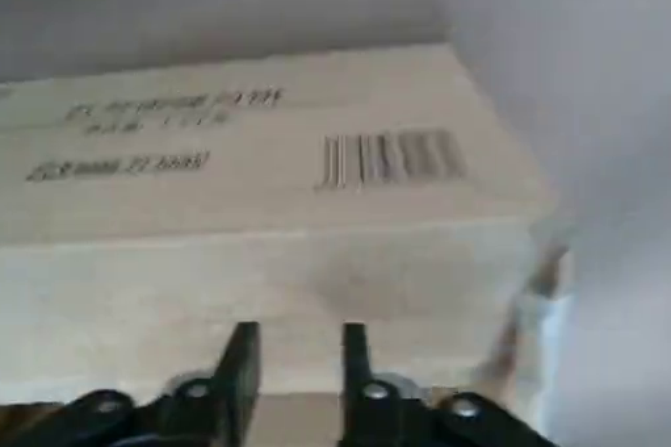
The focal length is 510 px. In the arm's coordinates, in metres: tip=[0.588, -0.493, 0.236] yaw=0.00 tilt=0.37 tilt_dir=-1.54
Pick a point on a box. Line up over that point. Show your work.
Box: pixel (109, 217)
Going straight down, the gripper lands at: (303, 330)
Offset right in the image ≈ -0.061 m
Offset up in the image ≈ 0.034 m
Image right, in the arm's axes = (cos(yaw), sin(yaw)) = (cos(0.00), sin(0.00)) = (1.000, 0.000)
Image up, in the arm's axes = (-sin(yaw), cos(yaw)) = (0.000, 1.000)
Move = offset right × image right + offset up × image up = -0.061 × (1.000, 0.000) + 0.034 × (0.000, 1.000) = (-0.061, 0.034) m
New position = tip + move = (0.588, -0.493) + (-0.061, 0.034) = (0.527, -0.459) m
Length of the move = √((-0.061)² + 0.034²) = 0.070 m
Lined up to begin with (within 0.02 m)? 0.070 ≥ 0.02, so no
